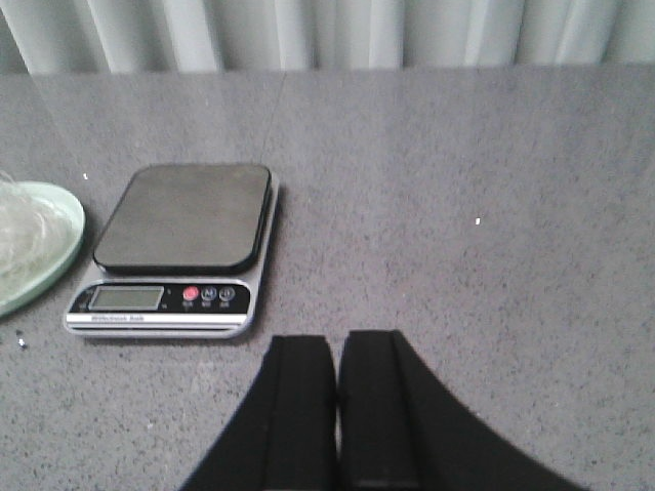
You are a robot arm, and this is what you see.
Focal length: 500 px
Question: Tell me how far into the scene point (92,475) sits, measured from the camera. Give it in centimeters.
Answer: ~32.8 centimeters

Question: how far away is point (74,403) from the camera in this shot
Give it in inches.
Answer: ~14.4 inches

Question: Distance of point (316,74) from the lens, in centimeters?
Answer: ~73.1 centimeters

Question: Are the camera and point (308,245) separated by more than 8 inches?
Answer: yes

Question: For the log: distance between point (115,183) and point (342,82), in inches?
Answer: ~13.4 inches

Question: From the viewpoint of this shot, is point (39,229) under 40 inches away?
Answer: yes

